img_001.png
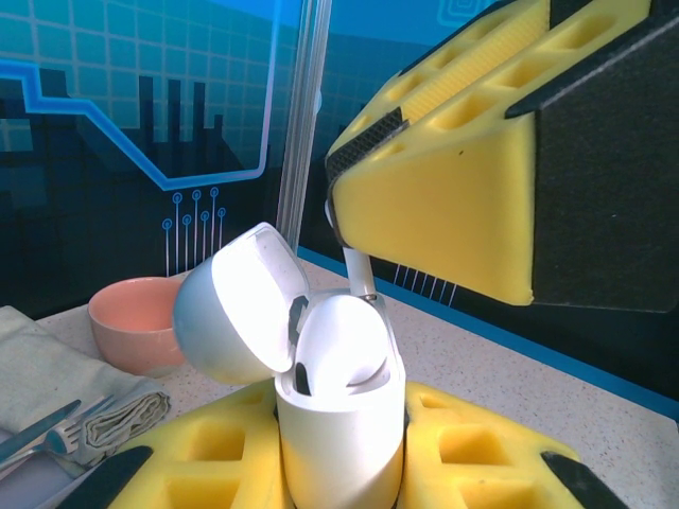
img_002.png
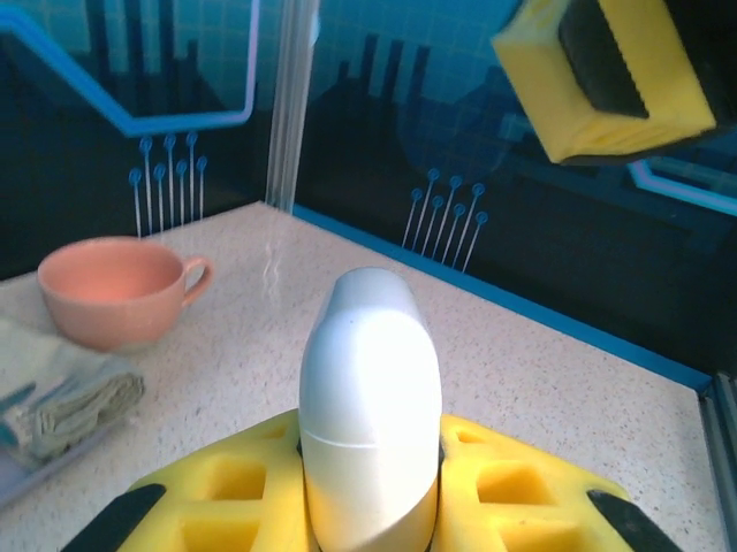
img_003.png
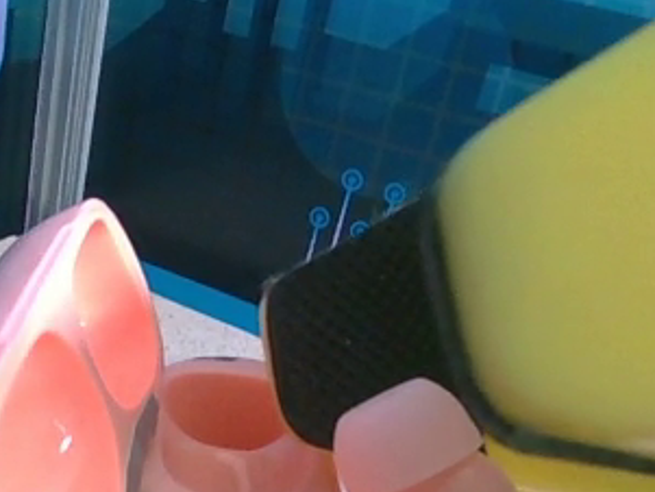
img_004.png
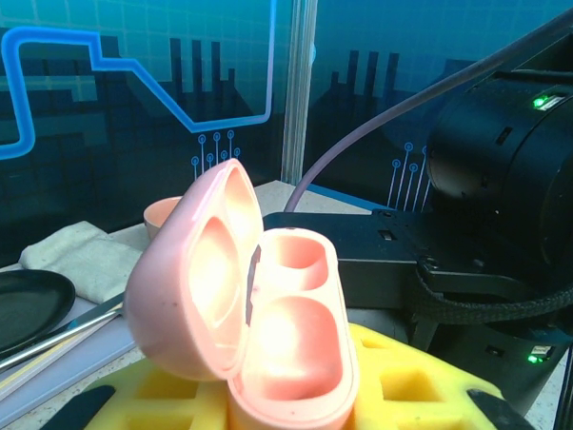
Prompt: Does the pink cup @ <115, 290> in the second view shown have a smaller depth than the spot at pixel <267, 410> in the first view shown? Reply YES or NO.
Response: NO

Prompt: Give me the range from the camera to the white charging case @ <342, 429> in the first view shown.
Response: ~5.8 cm

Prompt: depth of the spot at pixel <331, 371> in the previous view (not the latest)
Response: ~7.7 cm

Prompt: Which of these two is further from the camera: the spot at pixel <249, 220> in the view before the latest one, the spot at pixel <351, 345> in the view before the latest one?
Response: the spot at pixel <249, 220> in the view before the latest one

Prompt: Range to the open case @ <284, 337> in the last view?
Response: ~6.9 cm

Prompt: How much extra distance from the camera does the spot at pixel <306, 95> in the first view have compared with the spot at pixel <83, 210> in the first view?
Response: ~24.0 cm

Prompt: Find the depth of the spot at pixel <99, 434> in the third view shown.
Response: ~7.0 cm

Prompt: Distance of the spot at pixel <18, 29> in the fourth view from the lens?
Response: ~43.0 cm

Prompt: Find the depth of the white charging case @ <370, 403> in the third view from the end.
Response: ~5.7 cm

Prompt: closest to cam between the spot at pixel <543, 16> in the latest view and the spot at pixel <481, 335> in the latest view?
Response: the spot at pixel <481, 335> in the latest view

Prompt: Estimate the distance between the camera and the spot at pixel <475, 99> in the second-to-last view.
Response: ~65.6 cm

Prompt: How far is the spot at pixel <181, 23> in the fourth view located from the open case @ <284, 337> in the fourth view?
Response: ~64.1 cm

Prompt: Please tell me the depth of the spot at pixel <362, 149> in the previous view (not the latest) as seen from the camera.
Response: ~69.2 cm

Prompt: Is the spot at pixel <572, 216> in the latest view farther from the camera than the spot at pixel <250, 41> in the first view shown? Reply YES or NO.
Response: NO

